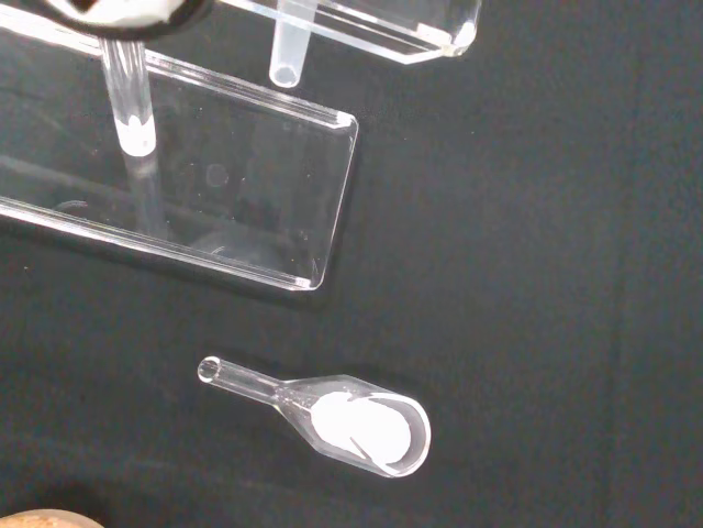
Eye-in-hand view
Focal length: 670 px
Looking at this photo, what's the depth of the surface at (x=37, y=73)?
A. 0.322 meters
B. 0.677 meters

A

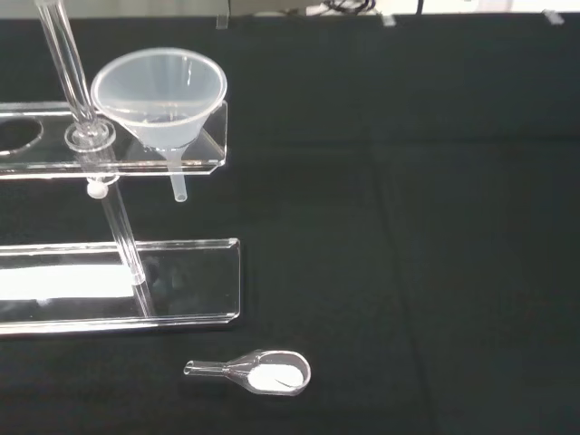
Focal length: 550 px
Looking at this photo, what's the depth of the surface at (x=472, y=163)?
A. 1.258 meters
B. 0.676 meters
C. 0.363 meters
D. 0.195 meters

B

